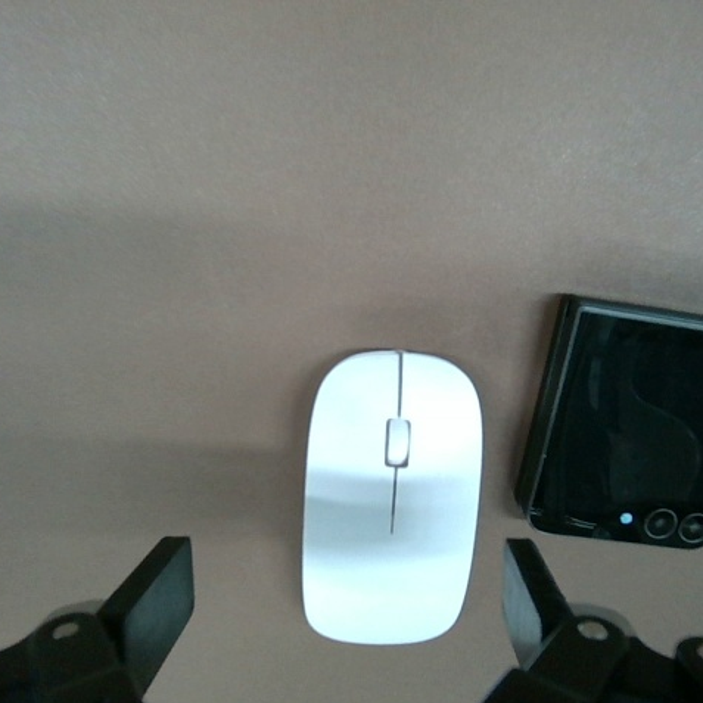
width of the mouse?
About 2.2 inches

